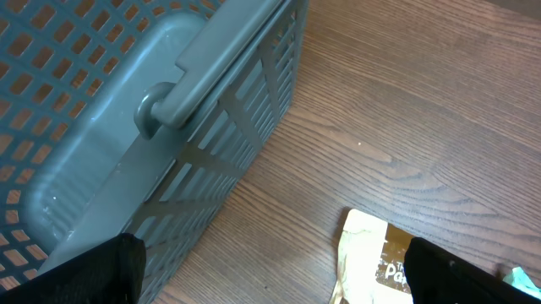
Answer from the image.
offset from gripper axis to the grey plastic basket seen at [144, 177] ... Left 5.3 centimeters / up 1.2 centimeters.
